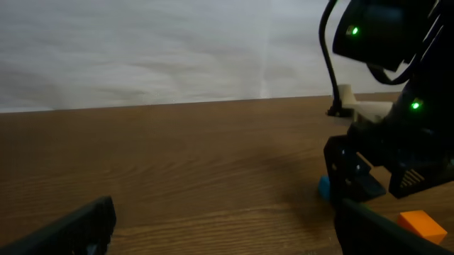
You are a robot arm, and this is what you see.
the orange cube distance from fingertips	23.6 cm
